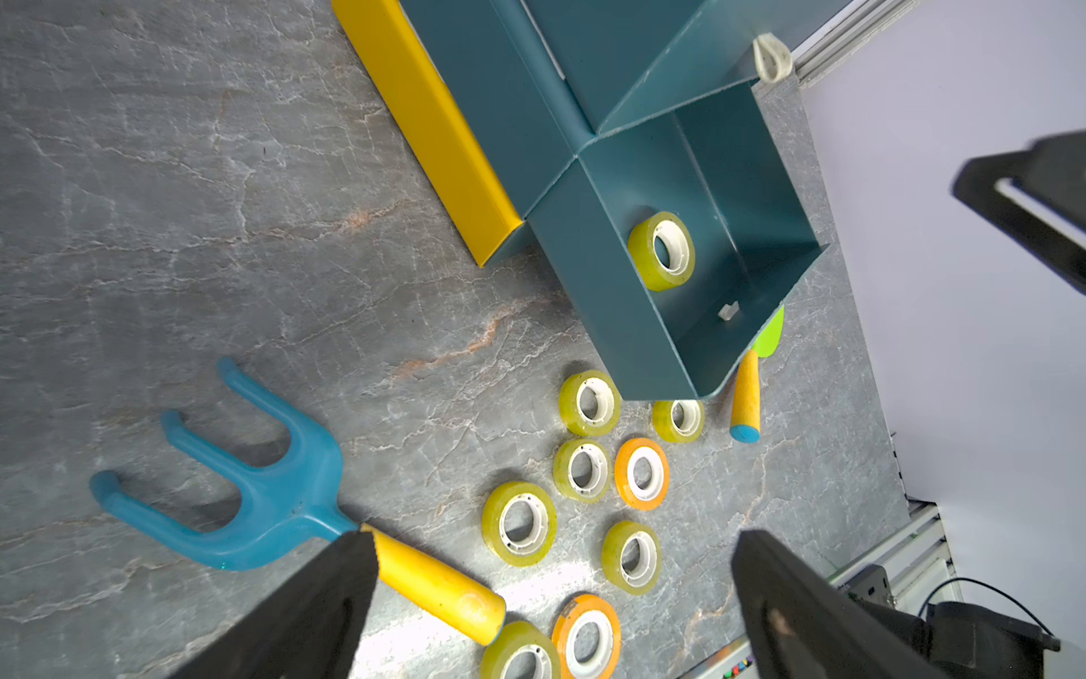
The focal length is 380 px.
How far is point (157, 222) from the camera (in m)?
0.208
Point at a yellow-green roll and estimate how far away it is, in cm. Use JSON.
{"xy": [665, 227], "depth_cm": 26.1}
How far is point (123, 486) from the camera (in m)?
0.182
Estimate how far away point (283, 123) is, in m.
0.248
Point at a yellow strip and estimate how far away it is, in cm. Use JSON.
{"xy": [397, 62], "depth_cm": 23.8}
